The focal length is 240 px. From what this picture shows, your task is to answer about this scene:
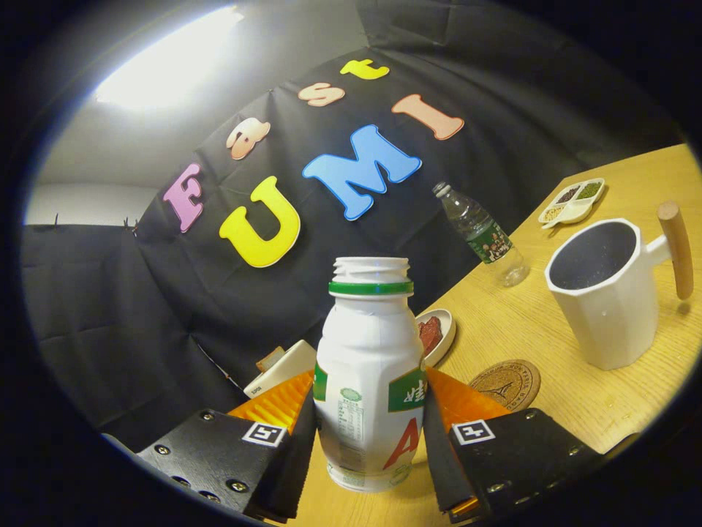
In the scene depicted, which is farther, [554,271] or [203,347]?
[203,347]

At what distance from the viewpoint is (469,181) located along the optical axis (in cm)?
71.4

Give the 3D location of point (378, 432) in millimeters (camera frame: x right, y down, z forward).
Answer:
(10, 86, 81)

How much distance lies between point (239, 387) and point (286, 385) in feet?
3.286

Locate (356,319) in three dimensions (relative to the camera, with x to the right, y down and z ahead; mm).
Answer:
(2, 26, 95)

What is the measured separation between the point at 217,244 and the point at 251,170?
1.212ft

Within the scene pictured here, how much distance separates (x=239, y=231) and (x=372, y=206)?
0.515 m

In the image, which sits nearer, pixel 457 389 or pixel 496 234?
pixel 457 389

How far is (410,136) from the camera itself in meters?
0.750

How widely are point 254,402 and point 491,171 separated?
0.933m

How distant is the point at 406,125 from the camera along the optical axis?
750mm

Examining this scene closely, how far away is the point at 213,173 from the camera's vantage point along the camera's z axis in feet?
2.958

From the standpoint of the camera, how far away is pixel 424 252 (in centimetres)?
74.6

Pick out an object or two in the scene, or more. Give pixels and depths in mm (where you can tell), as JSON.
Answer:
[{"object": "white divided tray", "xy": [574, 200]}, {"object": "white cup", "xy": [605, 293]}, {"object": "round cork coaster", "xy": [504, 383]}, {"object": "small white dish", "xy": [446, 338]}, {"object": "white juice bottle", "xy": [367, 366], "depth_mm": 87}, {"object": "clear water bottle", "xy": [484, 234]}]

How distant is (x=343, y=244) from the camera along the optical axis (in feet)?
2.598

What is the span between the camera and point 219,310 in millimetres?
844

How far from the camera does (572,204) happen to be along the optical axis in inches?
11.85

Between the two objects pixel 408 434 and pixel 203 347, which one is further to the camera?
pixel 203 347
